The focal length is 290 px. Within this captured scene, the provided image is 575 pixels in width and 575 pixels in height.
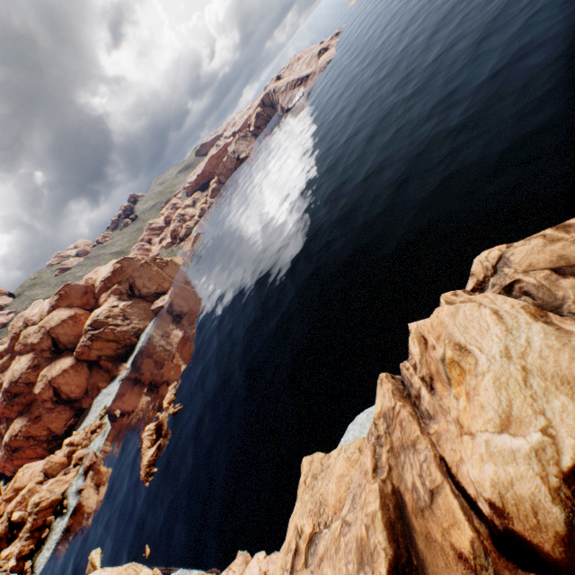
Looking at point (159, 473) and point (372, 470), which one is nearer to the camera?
point (372, 470)

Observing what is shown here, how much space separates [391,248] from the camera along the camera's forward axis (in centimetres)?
3425

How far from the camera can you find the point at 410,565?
8391mm

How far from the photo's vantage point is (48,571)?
5356 centimetres

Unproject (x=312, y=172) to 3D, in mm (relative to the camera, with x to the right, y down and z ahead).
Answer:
(5736, -26804, 66750)

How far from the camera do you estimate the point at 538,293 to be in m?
9.42

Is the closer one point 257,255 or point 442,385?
point 442,385

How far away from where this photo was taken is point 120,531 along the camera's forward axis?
4325cm

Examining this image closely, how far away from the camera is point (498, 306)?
26.9 ft

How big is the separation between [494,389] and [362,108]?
243ft

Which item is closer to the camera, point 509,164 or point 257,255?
point 509,164

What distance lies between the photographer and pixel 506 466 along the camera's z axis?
20.2ft

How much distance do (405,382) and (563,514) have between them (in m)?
7.14

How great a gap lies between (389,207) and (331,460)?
31032 millimetres

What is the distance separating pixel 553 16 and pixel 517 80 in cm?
1065

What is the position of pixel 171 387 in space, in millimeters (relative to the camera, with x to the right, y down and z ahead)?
(-23105, 19894, 57094)

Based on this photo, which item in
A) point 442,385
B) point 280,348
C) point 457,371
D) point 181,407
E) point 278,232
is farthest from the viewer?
point 278,232

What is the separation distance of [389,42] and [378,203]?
66538mm

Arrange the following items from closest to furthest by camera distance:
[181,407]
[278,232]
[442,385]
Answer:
[442,385] < [181,407] < [278,232]

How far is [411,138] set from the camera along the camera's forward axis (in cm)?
4391

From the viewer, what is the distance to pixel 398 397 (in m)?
12.2

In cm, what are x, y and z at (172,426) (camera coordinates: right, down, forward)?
(-1984, 2385, 4941)

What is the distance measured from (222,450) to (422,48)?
82382 mm
